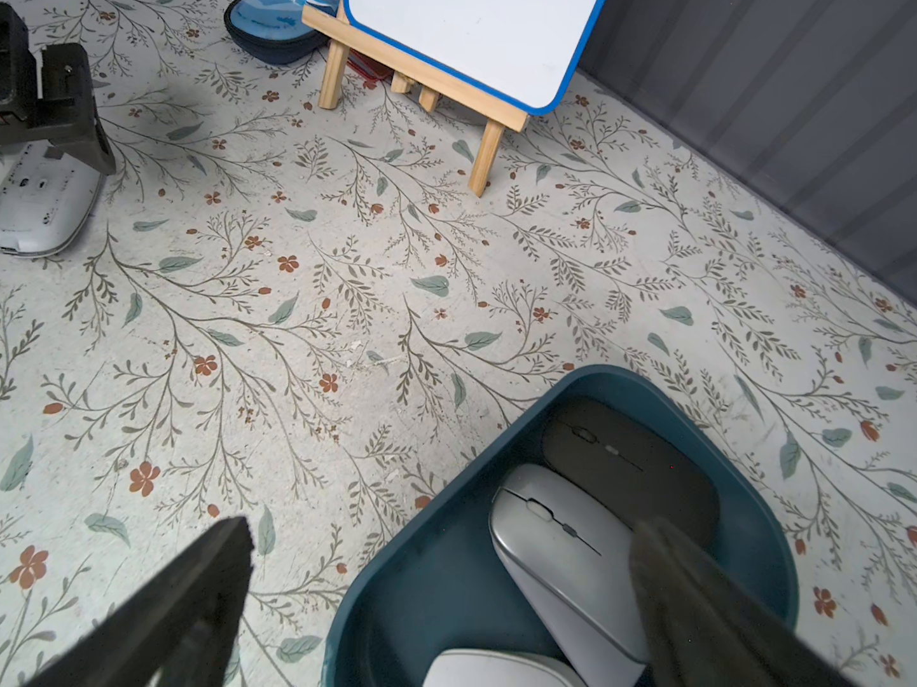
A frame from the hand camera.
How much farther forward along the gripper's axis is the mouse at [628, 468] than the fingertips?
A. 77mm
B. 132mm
B. 132mm
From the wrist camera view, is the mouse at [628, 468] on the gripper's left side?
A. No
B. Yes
A. No
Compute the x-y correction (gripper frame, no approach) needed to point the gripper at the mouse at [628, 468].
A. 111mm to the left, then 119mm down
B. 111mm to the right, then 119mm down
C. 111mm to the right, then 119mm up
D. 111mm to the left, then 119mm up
B. 111mm to the right, then 119mm down
